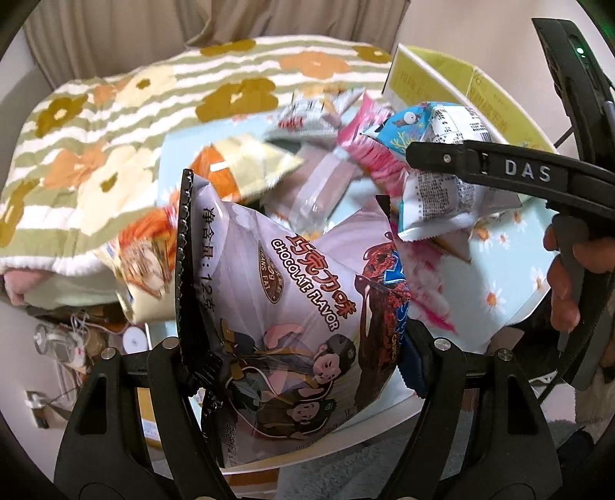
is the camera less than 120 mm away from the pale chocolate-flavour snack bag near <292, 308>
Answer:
Yes.
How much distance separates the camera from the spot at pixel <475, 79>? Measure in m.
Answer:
Approximately 0.350 m.
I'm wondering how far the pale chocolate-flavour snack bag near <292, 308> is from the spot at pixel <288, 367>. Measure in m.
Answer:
Somewhere around 0.020 m.
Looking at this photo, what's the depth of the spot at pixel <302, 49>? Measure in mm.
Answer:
Close to 851 mm.
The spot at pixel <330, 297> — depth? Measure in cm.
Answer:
It's 7.6 cm away.
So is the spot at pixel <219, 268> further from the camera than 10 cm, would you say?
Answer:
No.
